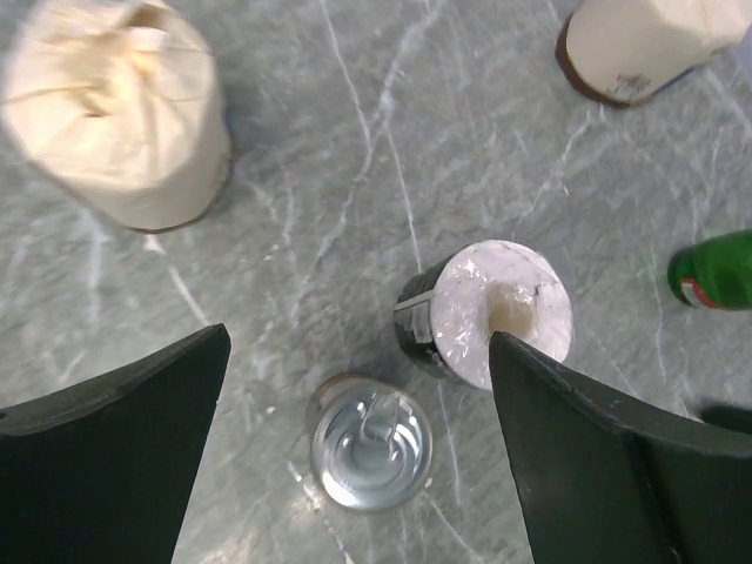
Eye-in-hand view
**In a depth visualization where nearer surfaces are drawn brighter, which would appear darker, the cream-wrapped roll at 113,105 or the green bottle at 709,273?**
The green bottle

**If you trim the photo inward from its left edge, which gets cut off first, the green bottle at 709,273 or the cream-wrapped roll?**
The cream-wrapped roll

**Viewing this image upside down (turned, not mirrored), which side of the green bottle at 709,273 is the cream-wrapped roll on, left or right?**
Right

